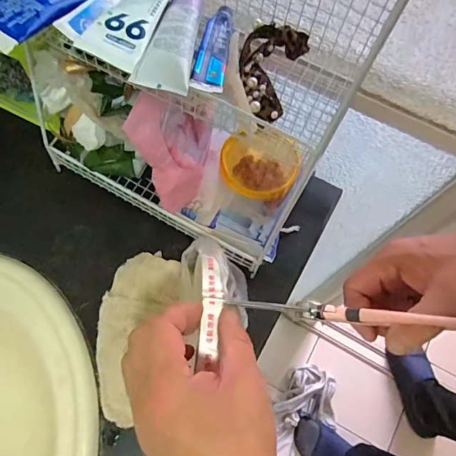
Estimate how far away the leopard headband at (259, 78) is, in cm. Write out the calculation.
Edges: (290, 25), (253, 115)
Real size: about 9.0 cm
Size in pixels = sqrt((290 - 253)^2 + (115 - 25)^2) = 97 px
Focal length: about 410 px
Depth = focal length * real size / size in pixels = 410 * 9.0 / 97 = 38.0 cm
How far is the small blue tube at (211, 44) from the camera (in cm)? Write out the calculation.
Edges: (221, 6), (207, 92)
Real size: about 7.8 cm
Size in pixels = sqrt((221 - 207)^2 + (92 - 6)^2) = 87 px
Depth = focal length * real size / size in pixels = 410 * 7.8 / 87 = 36.8 cm
